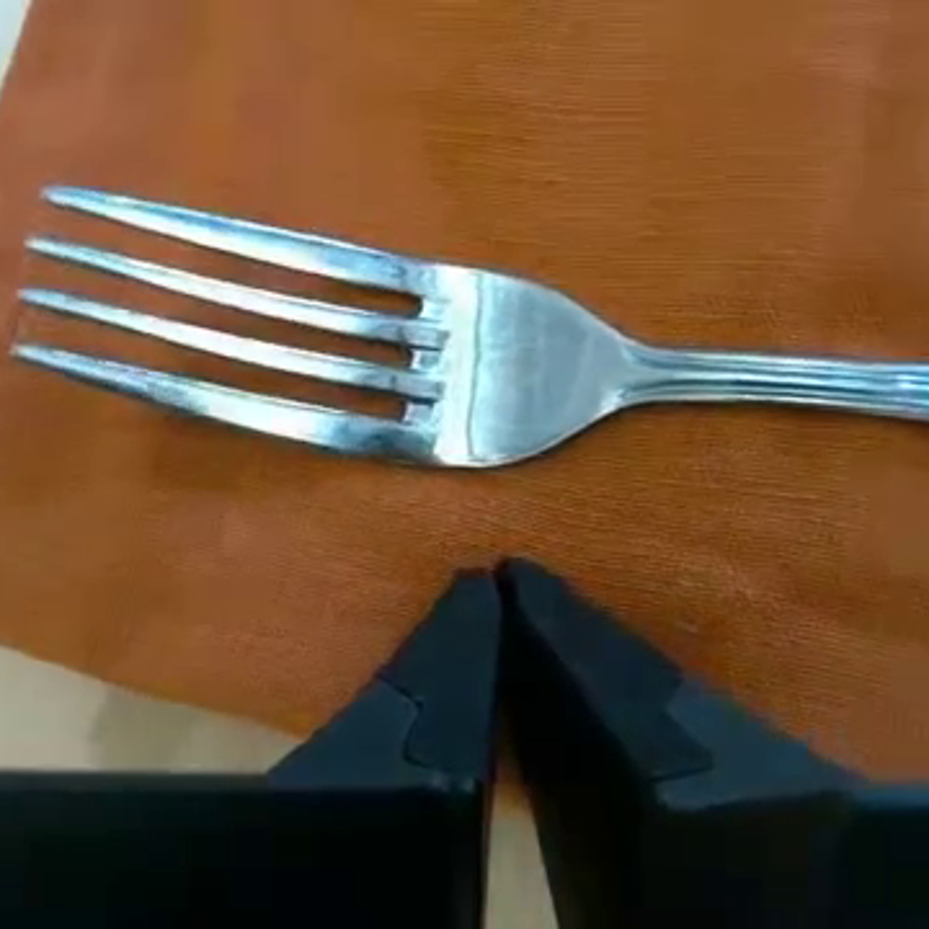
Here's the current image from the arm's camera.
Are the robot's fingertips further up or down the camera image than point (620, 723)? up
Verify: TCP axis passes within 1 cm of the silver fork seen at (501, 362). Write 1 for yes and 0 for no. 0
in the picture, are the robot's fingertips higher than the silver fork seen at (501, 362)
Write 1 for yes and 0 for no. 0
